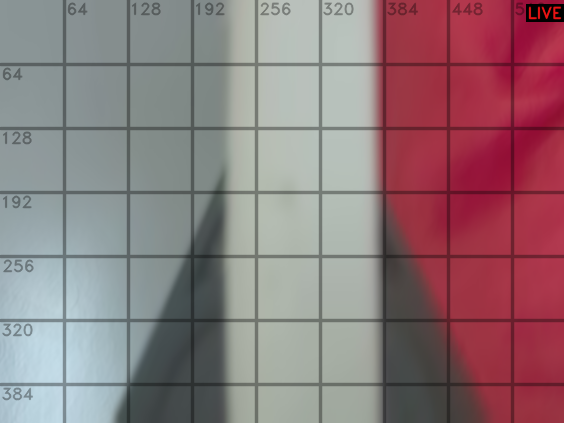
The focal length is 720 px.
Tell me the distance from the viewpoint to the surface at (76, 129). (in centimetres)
20.9 cm
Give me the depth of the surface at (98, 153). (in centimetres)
21.0 cm
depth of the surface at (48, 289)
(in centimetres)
21.1 cm
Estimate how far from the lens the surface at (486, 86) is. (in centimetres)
13.9 cm
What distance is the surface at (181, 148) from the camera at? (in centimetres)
20.9 cm
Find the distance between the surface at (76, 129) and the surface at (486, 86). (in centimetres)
12.4 cm
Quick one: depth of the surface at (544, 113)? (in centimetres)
13.9 cm
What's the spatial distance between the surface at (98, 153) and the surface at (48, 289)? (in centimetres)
4.1 cm
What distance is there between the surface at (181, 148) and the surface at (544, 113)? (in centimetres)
10.8 cm
